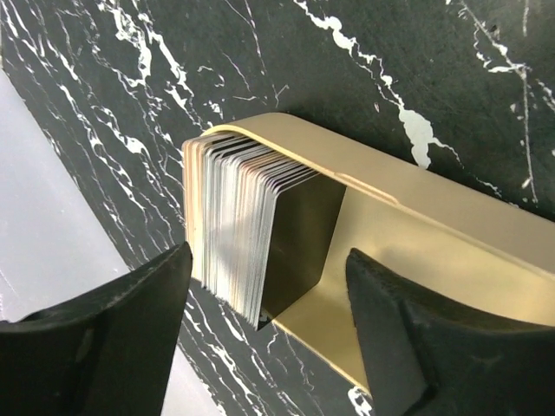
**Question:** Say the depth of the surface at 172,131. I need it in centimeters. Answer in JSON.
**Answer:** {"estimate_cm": 25.3}

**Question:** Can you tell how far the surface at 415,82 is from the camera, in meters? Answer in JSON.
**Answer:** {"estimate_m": 0.135}

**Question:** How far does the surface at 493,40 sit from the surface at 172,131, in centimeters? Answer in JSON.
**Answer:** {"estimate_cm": 20.4}

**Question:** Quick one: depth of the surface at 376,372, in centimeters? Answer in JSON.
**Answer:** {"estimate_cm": 10.6}

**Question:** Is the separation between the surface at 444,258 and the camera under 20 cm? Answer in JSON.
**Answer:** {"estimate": true}

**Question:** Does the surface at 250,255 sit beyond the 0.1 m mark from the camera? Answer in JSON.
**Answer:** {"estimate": true}

